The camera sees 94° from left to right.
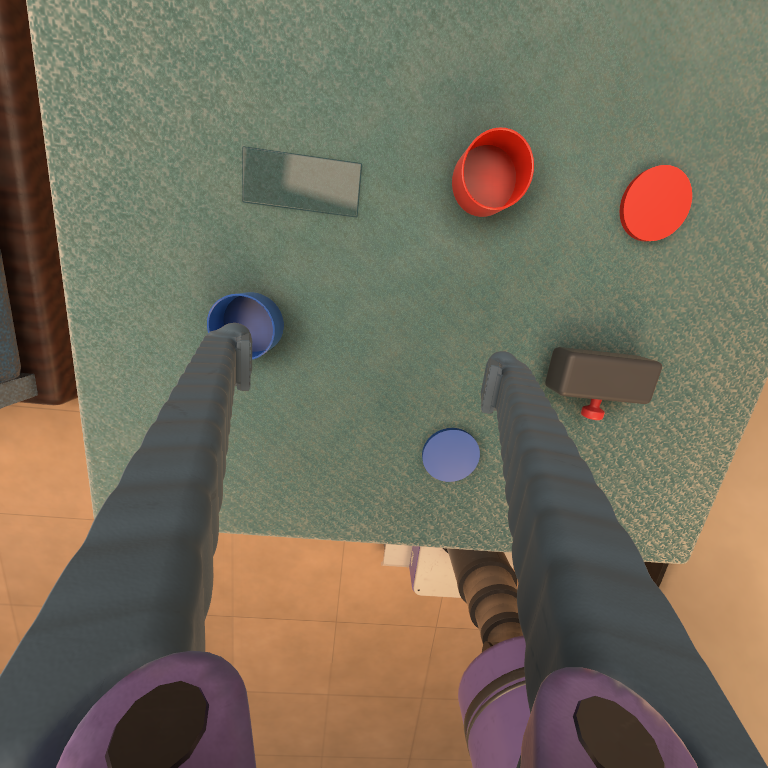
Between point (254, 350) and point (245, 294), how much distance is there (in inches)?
3.42

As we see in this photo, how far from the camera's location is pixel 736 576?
1.189 meters

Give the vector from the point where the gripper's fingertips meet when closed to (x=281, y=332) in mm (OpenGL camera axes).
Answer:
(-124, 52, -170)

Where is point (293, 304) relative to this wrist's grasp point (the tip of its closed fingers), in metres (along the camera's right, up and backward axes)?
(-0.108, 0.089, -0.170)

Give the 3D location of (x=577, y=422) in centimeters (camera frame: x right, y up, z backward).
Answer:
(29.0, -5.8, -53.7)

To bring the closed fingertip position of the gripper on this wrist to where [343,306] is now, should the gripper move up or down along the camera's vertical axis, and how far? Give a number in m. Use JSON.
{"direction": "up", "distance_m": 0.087}

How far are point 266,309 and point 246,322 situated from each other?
6.4 centimetres

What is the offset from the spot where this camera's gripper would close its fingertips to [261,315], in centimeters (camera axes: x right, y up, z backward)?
(-15.0, 7.4, -16.9)

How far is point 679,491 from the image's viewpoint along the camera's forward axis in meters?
0.580

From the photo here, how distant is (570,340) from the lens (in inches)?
19.72

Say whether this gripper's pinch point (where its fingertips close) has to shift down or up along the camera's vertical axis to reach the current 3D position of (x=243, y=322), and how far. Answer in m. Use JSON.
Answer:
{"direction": "up", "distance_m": 0.065}

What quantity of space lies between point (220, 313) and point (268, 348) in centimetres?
8.3

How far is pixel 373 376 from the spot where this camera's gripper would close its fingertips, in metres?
0.202

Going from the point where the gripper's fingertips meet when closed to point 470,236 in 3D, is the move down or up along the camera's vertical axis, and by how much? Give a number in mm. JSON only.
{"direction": "up", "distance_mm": 172}

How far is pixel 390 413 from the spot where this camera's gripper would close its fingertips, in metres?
0.228

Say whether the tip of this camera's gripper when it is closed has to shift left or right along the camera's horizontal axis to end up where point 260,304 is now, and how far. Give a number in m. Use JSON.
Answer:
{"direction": "left", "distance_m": 0.135}

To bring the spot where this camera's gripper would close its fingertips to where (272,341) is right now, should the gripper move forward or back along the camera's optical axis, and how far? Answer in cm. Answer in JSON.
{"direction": "forward", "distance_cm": 13.4}

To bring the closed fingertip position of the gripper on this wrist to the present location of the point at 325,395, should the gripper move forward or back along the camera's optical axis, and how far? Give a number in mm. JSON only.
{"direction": "forward", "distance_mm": 207}

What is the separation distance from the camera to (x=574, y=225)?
0.458 meters

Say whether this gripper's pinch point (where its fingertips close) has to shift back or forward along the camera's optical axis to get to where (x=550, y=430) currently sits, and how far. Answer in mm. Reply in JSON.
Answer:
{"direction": "back", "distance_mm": 147}
